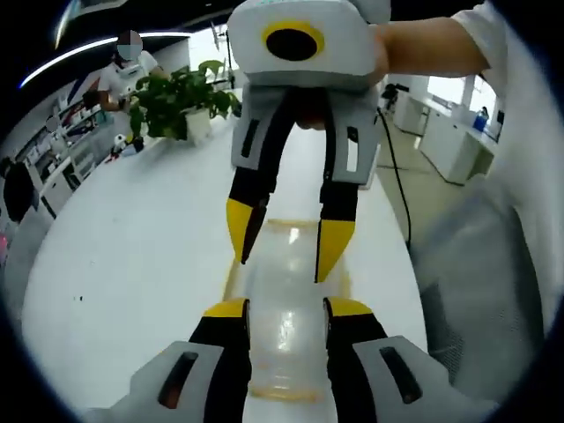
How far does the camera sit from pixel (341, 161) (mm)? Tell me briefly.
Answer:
Along the camera's viewing axis, pixel (341, 161) is 102 mm out.
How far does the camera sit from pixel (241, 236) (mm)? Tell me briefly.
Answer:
Along the camera's viewing axis, pixel (241, 236) is 126 mm out.
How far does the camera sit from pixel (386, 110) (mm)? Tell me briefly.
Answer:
Along the camera's viewing axis, pixel (386, 110) is 3430 mm out.
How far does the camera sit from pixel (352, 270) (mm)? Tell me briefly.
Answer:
Along the camera's viewing axis, pixel (352, 270) is 242 mm out.
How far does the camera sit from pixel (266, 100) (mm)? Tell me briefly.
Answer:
Along the camera's viewing axis, pixel (266, 100) is 106 mm out.
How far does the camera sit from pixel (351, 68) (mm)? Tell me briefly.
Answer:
Along the camera's viewing axis, pixel (351, 68) is 67 mm out.
